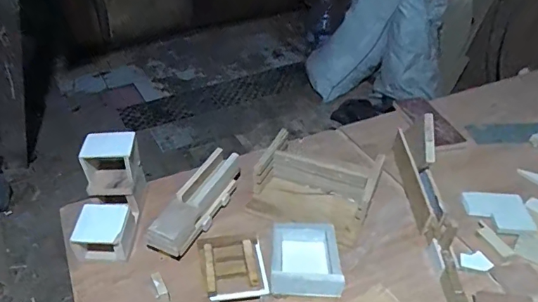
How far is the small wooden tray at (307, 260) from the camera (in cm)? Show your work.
Opposite edges: (270, 276), (344, 276)
Real size ≈ 14.8 cm
Size in pixels = 344 - 270 = 74 px
Focal length ≈ 440 px
Depth = focal length · real size / size in pixels = 440 · 14.8 / 74 = 88.0 cm
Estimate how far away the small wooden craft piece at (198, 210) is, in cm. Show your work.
Opposite edges: (238, 154), (159, 251)
Real size ≈ 28.5 cm
Size in pixels = √((238 - 159)² + (251 - 154)²) = 125 px
Depth = focal length · real size / size in pixels = 440 · 28.5 / 125 = 100.3 cm
